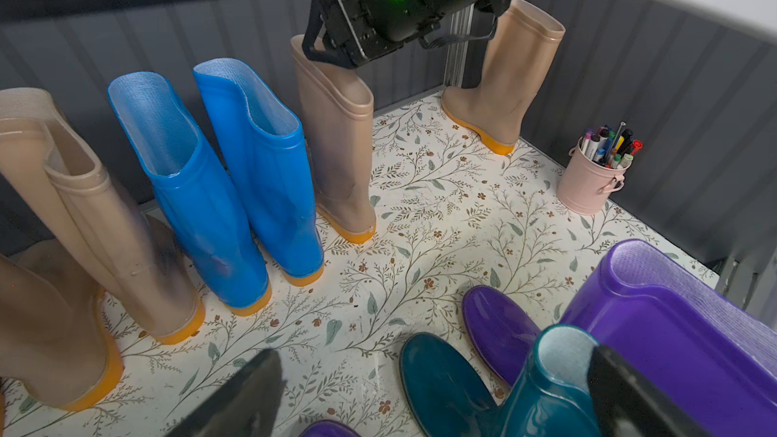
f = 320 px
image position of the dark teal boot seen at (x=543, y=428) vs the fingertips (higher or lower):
lower
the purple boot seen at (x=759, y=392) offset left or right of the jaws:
right by 20 centimetres
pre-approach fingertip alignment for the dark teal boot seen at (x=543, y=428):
right by 6 centimetres, down by 12 centimetres
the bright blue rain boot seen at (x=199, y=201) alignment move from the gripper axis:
left by 20 centimetres, down by 5 centimetres
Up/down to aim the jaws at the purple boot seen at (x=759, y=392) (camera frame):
down
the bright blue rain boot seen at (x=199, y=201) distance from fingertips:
27 centimetres
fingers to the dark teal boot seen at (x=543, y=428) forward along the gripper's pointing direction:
4 centimetres
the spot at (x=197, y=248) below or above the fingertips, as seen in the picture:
above
